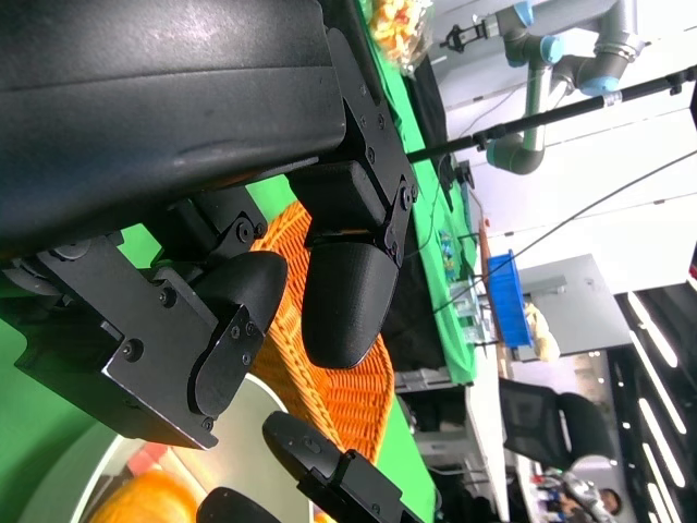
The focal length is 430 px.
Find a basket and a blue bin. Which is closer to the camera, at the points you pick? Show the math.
Basket: pixel (346, 403), depth ≈ 55.7 cm
Blue bin: pixel (504, 282), depth ≈ 116.9 cm
Compare the depths: 55.7 < 116.9
Answer: basket
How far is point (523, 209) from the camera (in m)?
2.16
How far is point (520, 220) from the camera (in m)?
2.19
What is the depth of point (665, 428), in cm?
457.9
